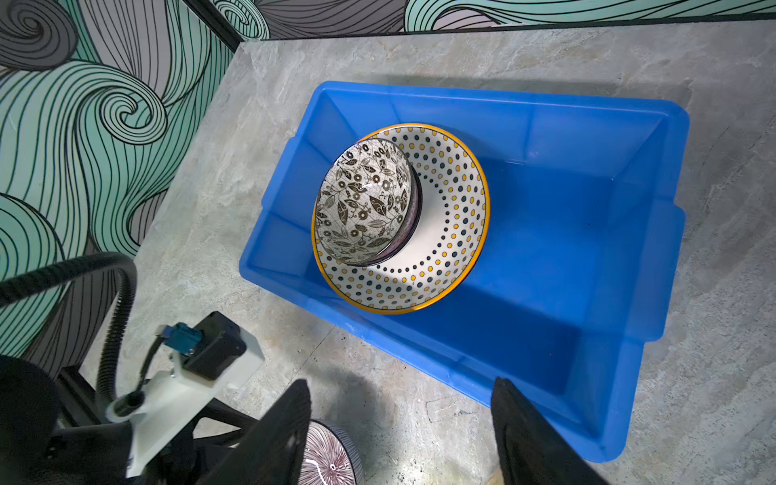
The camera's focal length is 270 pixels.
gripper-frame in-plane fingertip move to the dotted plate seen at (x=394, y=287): left: 0.001 meters; down: 0.093 meters
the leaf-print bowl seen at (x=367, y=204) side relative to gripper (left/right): left
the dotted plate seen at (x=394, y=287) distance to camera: 0.302 meters
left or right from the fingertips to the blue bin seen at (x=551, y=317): right
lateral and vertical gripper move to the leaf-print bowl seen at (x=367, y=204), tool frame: left: 0.031 meters; down: 0.022 meters
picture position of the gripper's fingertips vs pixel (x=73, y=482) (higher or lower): higher
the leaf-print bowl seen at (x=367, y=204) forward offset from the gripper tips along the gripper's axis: 0.236 meters
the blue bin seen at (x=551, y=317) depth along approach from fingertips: 0.147 meters
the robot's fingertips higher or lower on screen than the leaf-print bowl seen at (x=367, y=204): lower
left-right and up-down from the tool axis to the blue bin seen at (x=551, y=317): right: 0.154 meters; down: 0.101 meters
